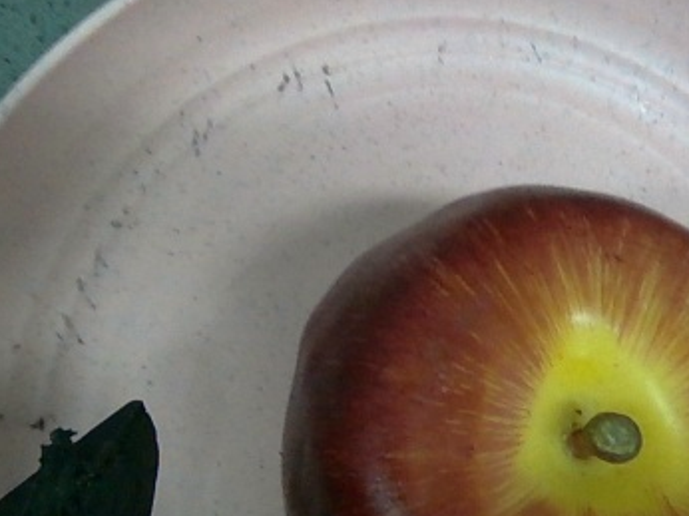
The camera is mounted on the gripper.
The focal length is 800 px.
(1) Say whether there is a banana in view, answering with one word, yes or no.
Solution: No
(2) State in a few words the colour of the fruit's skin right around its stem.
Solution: Bright yellow
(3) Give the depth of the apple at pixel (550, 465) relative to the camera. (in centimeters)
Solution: 9.4
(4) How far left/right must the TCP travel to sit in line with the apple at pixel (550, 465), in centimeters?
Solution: right 0.7
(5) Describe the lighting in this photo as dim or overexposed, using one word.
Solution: Dim
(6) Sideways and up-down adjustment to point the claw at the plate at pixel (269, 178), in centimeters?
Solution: left 3.8 and up 0.3
